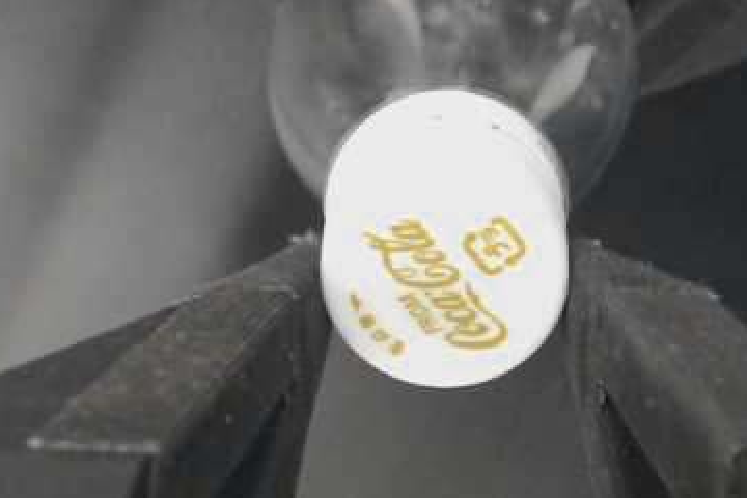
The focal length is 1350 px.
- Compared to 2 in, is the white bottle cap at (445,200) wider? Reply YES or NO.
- NO
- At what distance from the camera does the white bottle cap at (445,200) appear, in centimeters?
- 15.2 cm
